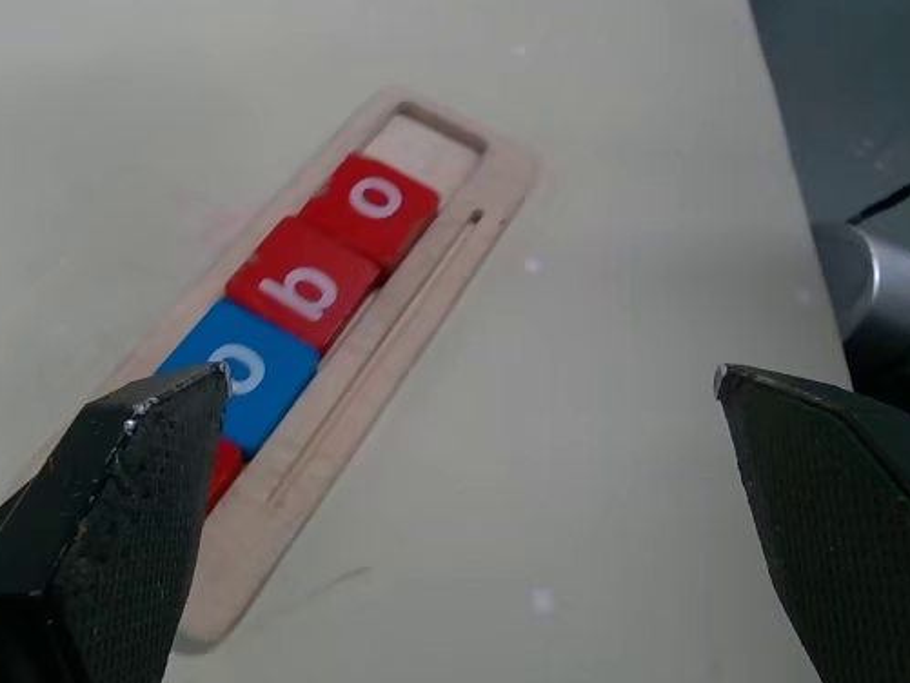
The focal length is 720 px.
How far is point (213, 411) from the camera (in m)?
0.098
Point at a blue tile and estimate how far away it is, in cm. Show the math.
Location: (273, 362)
Edge pixels: (195, 328), (287, 408)
Apparent size = √((287 − 195)² + (408 − 328)²) = 122 px
Real size ≈ 3.1 cm
Distance = focal length × real size / apparent size = 720 × 3.1 / 122 = 18.3 cm
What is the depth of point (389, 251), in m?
0.195
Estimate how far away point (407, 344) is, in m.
0.190
